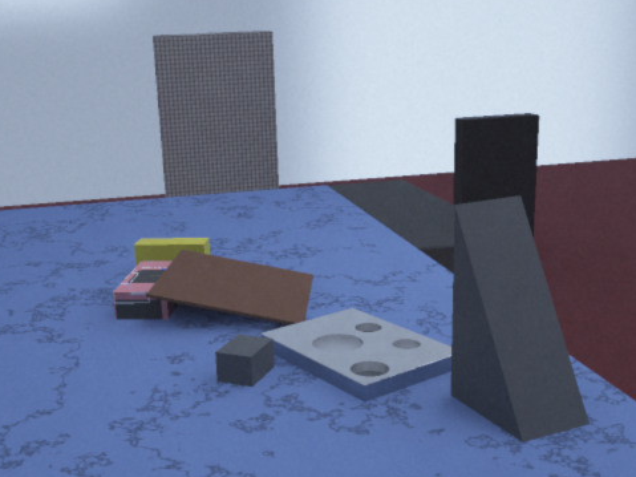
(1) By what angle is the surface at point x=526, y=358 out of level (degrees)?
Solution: 60
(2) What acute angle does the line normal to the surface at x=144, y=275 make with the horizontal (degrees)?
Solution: 90
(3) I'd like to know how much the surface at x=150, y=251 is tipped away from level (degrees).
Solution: 87
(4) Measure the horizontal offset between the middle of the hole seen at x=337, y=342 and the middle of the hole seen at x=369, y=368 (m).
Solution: 0.068
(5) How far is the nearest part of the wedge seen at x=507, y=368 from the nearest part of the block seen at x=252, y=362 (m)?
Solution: 0.166
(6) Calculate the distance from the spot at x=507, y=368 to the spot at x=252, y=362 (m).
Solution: 0.219
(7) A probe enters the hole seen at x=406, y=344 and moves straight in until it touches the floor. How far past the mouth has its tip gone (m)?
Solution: 0.003
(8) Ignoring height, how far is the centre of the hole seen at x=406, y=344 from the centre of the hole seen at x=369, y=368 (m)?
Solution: 0.067
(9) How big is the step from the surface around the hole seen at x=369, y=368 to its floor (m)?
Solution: 0.009
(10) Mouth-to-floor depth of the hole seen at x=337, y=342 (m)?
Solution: 0.003
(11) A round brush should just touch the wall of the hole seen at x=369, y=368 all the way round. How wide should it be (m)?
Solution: 0.034
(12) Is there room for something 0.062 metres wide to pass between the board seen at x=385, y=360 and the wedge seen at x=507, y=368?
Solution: No
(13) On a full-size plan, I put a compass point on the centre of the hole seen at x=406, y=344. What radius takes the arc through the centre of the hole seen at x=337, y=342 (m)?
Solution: 0.064
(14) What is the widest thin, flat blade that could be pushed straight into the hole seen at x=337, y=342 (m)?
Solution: 0.048
